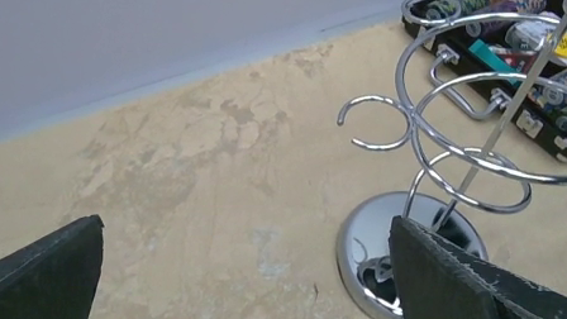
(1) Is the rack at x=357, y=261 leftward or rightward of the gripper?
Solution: Right, judging by the image.
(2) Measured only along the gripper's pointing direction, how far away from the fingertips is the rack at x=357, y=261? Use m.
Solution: Approx. 0.153 m.
